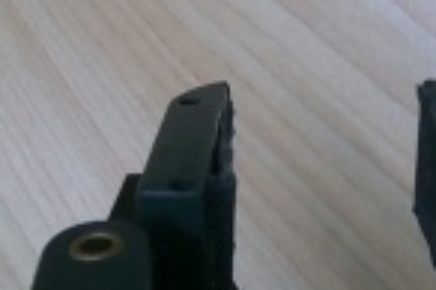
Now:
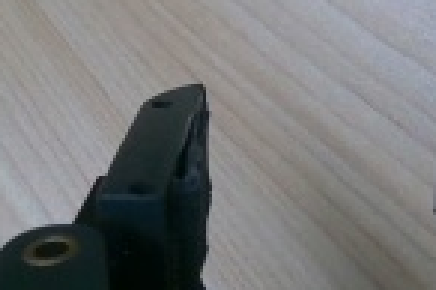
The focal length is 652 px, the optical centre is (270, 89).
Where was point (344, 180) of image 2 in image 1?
[350, 249]
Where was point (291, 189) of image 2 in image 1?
[294, 255]
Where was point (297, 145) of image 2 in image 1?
[302, 207]
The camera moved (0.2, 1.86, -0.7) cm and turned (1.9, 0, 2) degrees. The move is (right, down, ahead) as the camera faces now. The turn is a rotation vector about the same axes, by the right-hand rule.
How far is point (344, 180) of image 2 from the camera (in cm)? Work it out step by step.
In image 1: (350, 249)
Lens distortion: small
Corrected for the turn = (350, 249) rotated by (-1.9, 0, -2) degrees = (357, 269)
Shift in y = 269 - 180 = 89 px
Pixels from centre = 269 - 89 = 180 px
Depth = (focal length * move down - pixels from centre * move ahead) / shift = (652 * 1.86 - 180 * (-0.7)) / 89 = (1212.72 - (-126)) / 89 = 1338.72 / 89 = 15.0 cm
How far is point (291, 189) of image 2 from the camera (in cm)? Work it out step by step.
In image 1: (294, 255)
Lens distortion: small
Corrected for the turn = (294, 255) rotated by (-1.9, 0, -2) degrees = (300, 277)
Shift in y = 277 - 189 = 88 px
Pixels from centre = 277 - 89 = 188 px
Depth = (focal length * move down - pixels from centre * move ahead) / shift = (652 * 1.86 - 188 * (-0.7)) / 88 = (1212.72 - (-131.6)) / 88 = 1344.32 / 88 = 15.3 cm
